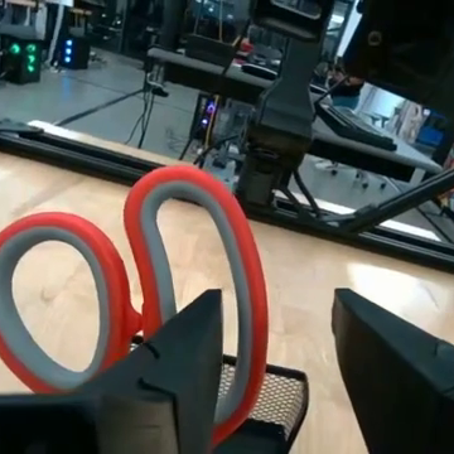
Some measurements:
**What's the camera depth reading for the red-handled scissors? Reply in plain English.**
From the lens, the red-handled scissors are about 10.1 cm away.

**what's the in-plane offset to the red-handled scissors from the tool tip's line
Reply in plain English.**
In the plane perpendicular to the gripper's axis, the tool must move to align with the red-handled scissors by 2.4 cm left and 3.2 cm up.

